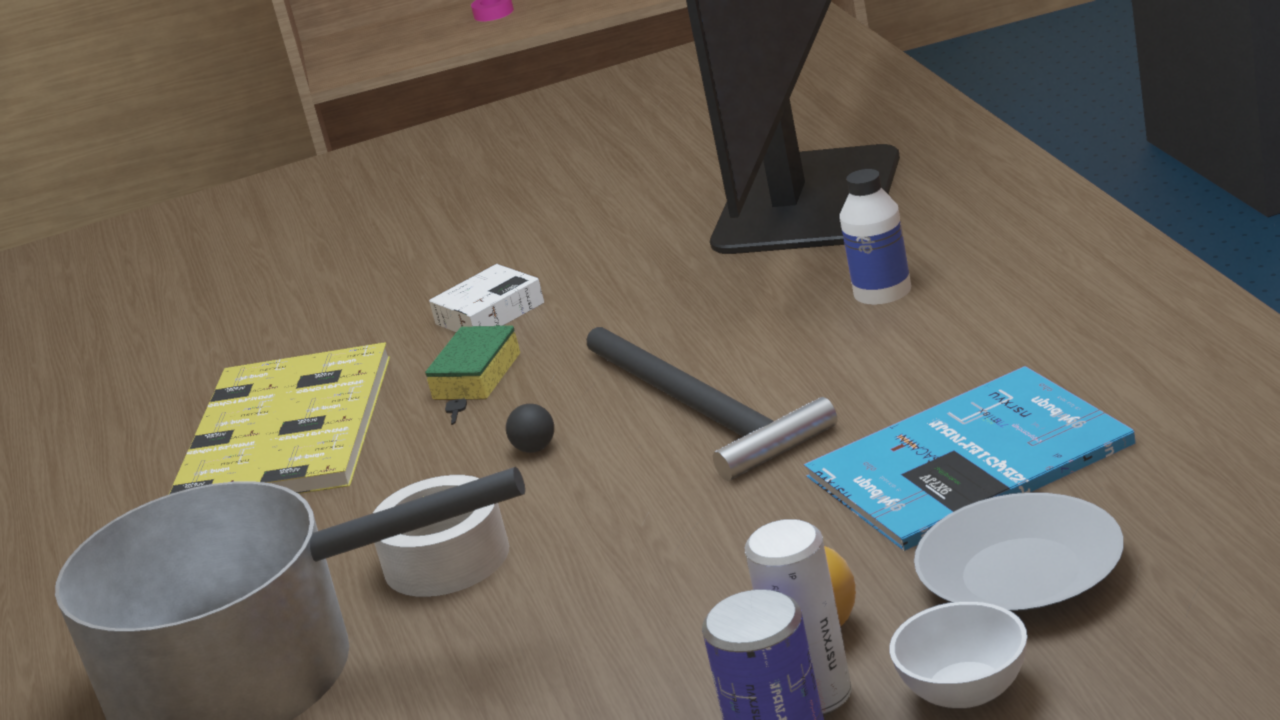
In this image, the depth of the ball seen at <530, 428> is roughly 1.96 metres.
In this image, the depth of the plate seen at <1019, 551> is roughly 1.69 metres.
In this image, the depth of the book seen at <288, 422> is roughly 2.09 metres.
